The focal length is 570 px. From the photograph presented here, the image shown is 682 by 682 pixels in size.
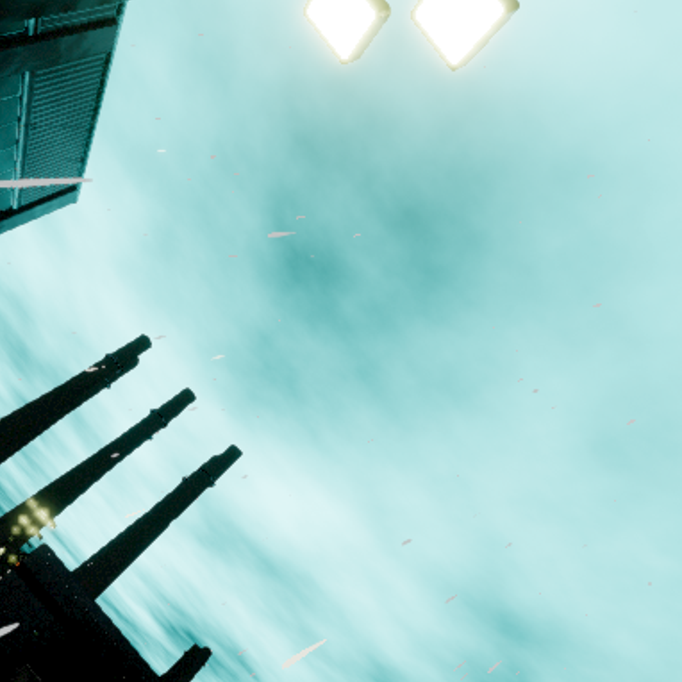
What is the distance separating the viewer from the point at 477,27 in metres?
4.90

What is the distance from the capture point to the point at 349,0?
5.47 metres

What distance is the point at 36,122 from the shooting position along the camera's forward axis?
16.9 m

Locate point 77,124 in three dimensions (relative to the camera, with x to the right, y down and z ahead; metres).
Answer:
(-8.60, -7.08, 18.43)

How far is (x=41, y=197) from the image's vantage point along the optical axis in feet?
68.2

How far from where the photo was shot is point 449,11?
16.3ft

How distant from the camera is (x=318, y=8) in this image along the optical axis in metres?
5.70

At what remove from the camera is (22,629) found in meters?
52.1

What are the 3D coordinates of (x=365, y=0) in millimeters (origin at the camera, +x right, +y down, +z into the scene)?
(224, -3193, 5370)

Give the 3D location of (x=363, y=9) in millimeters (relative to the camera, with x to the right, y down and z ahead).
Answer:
(210, -3143, 5429)

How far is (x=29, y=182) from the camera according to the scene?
4.34ft

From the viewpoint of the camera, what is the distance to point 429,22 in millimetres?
5119

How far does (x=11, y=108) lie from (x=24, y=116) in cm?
48

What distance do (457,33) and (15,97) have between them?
593 inches
